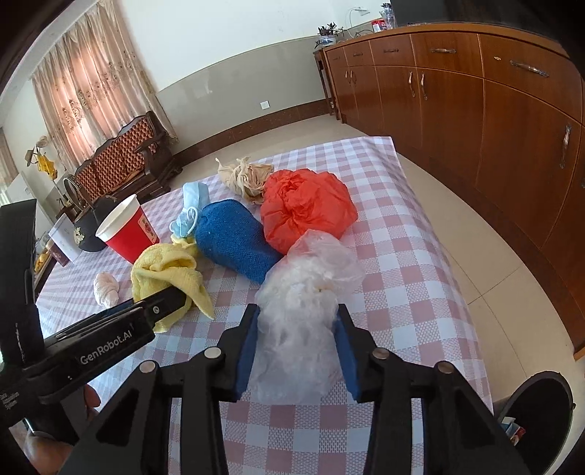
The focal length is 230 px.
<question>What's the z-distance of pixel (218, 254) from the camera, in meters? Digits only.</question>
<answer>0.172</answer>
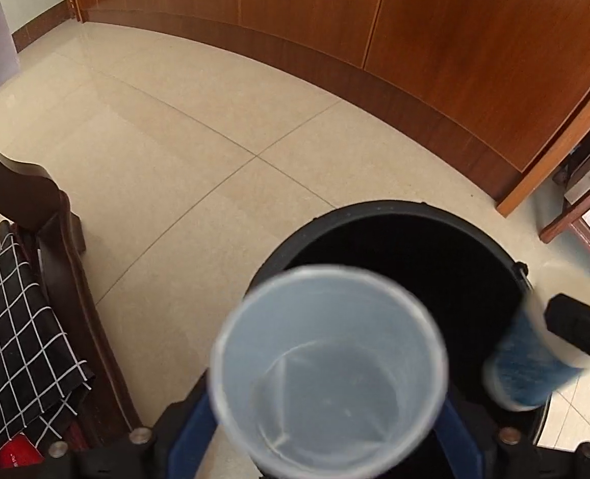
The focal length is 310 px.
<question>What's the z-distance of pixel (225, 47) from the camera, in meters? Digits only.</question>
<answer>0.793</answer>
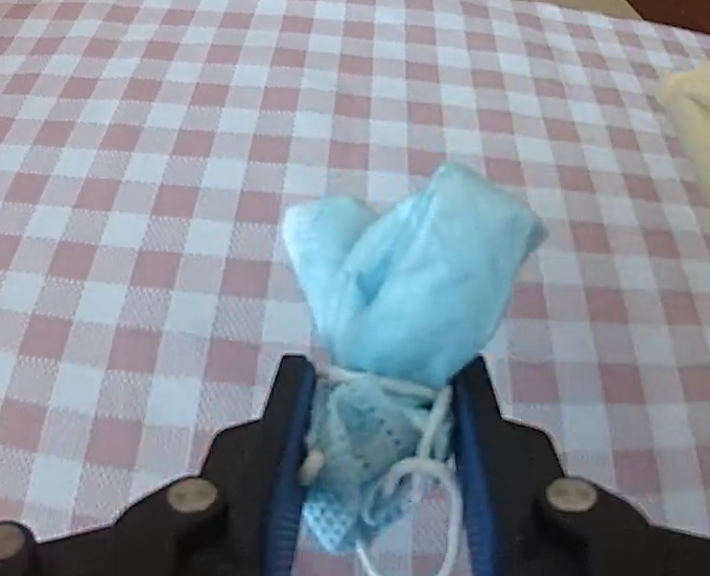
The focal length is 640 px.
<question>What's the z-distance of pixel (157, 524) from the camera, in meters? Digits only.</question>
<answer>0.073</answer>
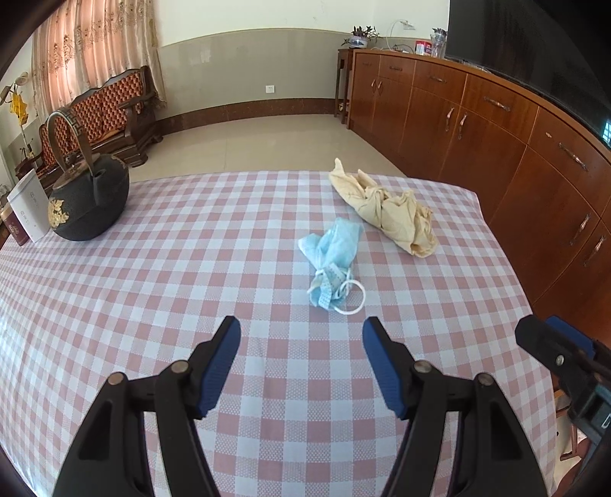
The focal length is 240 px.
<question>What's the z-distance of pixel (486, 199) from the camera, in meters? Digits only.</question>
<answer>0.706</answer>
